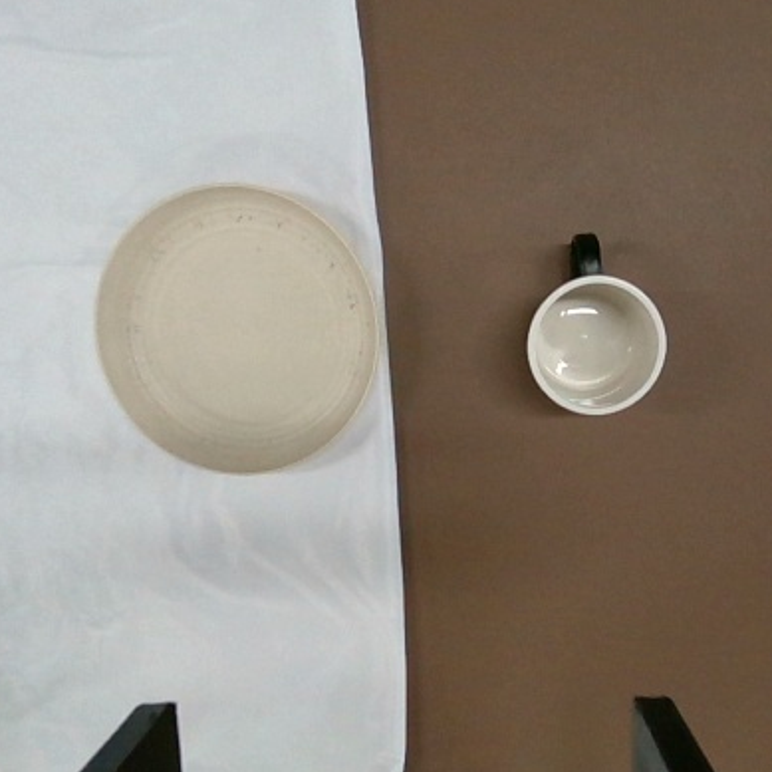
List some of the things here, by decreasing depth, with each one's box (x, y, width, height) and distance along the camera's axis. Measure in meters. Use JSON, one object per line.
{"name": "beige plate", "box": [97, 185, 282, 287], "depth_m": 0.589}
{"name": "white mug", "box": [528, 234, 139, 181], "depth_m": 0.583}

